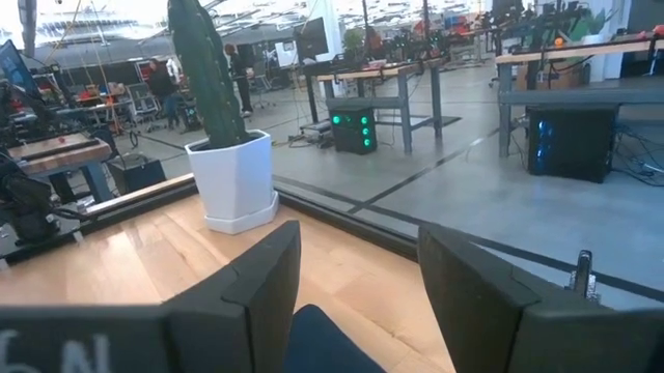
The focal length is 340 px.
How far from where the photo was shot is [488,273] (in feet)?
0.234

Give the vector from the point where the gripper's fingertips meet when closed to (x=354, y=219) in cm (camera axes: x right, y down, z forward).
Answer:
(2.5, 2.9, 39.1)

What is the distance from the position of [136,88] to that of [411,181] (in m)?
3.414

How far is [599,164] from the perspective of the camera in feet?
6.462

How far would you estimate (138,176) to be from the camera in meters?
2.078

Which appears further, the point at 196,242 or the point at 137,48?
the point at 137,48

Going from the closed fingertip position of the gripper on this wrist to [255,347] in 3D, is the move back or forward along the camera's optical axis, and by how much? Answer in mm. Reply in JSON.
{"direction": "back", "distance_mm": 49}

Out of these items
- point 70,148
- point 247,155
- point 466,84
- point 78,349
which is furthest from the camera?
point 466,84

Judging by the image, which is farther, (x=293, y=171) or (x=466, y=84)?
(x=466, y=84)

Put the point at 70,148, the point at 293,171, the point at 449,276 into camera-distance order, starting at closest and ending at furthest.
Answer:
the point at 449,276
the point at 70,148
the point at 293,171

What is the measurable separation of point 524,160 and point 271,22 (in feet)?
10.036

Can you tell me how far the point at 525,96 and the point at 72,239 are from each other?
2522mm

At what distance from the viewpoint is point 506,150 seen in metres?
2.615

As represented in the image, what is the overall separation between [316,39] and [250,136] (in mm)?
2974

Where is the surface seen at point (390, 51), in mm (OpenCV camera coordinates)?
(581, -1309, 3255)

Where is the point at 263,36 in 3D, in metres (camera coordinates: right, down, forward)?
(-0.779, -1.740, 3.903)

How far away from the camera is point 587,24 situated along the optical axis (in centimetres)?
200.7

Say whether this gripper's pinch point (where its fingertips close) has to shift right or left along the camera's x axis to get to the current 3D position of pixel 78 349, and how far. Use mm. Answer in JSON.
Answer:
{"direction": "left", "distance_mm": 37}

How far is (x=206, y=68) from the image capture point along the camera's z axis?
1.590 ft

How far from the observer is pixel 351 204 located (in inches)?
87.33

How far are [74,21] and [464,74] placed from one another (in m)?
4.554

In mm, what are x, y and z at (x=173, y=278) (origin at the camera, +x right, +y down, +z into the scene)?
(-211, 123, 453)

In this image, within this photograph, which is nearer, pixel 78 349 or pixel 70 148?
pixel 78 349

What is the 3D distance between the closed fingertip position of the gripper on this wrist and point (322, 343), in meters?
0.218

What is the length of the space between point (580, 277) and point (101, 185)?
78.14 inches

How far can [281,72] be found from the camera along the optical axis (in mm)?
4088

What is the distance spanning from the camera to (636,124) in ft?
7.650
